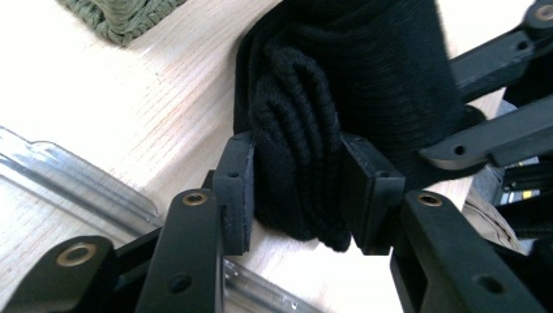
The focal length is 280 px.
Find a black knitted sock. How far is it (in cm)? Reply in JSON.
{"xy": [342, 60], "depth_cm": 7.8}
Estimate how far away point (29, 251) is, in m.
0.08
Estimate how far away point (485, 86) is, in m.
0.10
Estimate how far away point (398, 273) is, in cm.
6.9
